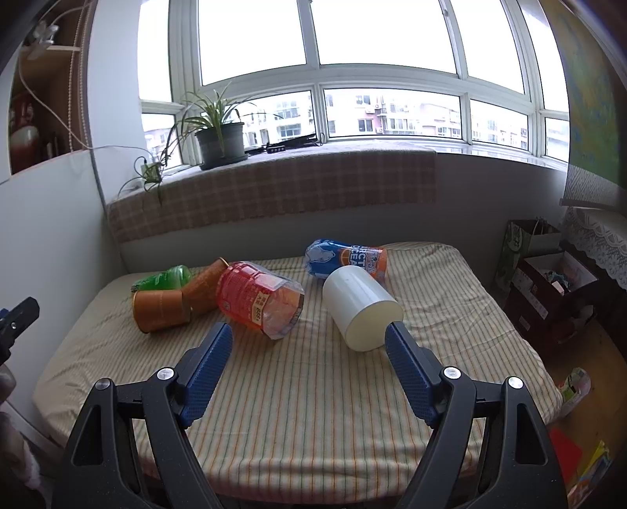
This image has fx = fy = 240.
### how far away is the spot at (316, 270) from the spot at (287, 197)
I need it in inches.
9.1

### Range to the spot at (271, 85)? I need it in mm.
987

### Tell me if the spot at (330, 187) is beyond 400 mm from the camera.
Yes.

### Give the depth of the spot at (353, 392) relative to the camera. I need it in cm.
22.1

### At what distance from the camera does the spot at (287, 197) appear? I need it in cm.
53.6

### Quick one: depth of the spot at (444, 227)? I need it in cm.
56.3

